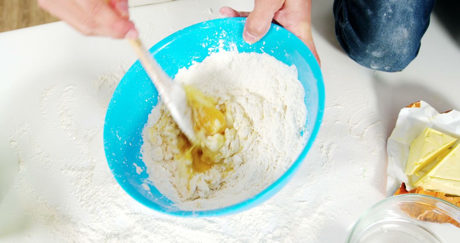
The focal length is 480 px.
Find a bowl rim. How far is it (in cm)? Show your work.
Pixel: (276, 183)
Opposite edges: (177, 215), (302, 42)
Size in the image = sqrt((302 - 177)**2 + (215 - 42)**2) = 213 px
Real size ~ 23.8 cm
Depth = focal length * real size / size in the image = 480 * 23.8 / 213 = 53.6 cm
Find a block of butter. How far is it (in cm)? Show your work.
Pixel: (426, 149)
Opposite edges: (404, 172), (444, 134)
Size in the image = sqrt((444 - 404)**2 + (172 - 134)**2) = 55 px
Real size ~ 7.0 cm
Depth = focal length * real size / size in the image = 480 * 7.0 / 55 = 61.1 cm
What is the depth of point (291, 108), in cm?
59.8
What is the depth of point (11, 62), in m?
0.75
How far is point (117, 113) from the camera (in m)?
0.60
